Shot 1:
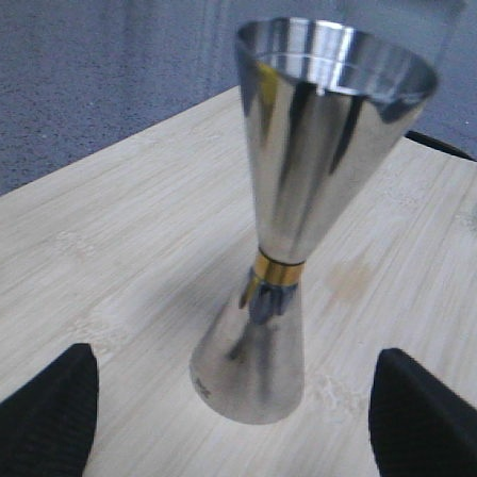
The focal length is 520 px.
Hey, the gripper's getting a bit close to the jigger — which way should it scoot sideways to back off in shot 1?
Left.
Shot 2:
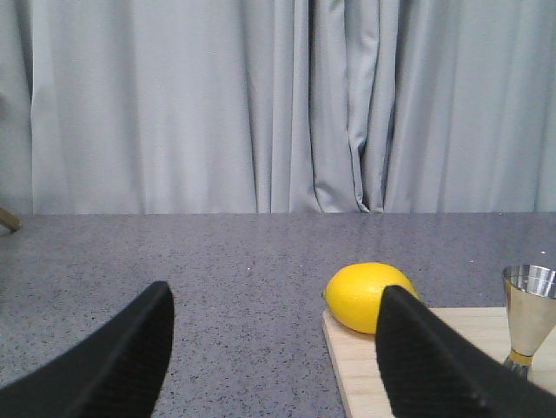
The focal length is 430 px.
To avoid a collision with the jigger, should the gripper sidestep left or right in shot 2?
Left.
